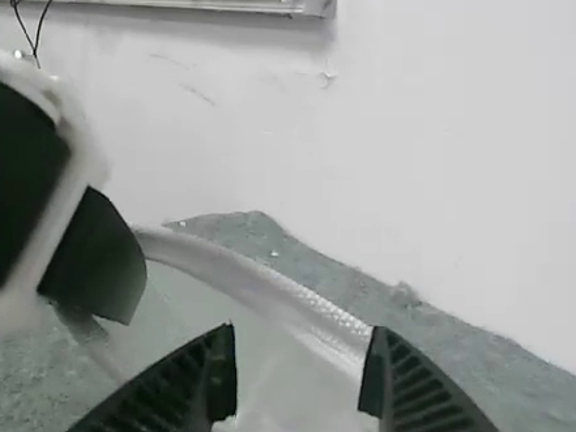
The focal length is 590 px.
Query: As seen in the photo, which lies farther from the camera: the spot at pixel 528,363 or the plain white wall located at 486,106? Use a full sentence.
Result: In this photo, of the spot at pixel 528,363 and the plain white wall located at 486,106, the more distant one is the plain white wall located at 486,106.
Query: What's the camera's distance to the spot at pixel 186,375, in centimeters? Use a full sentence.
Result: In camera coordinates, the spot at pixel 186,375 has a depth of 10.9 cm.
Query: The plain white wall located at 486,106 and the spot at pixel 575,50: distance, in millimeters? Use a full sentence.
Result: Measured point to point, the plain white wall located at 486,106 and the spot at pixel 575,50 are 77 mm apart.
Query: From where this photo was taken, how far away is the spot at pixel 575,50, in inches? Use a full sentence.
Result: The distance from the camera to the spot at pixel 575,50 is 16.4 in.
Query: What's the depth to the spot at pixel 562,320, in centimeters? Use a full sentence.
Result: The distance from the camera to the spot at pixel 562,320 is 43.4 cm.
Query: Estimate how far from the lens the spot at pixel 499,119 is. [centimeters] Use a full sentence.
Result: The spot at pixel 499,119 has a depth from the camera of 46.7 cm.
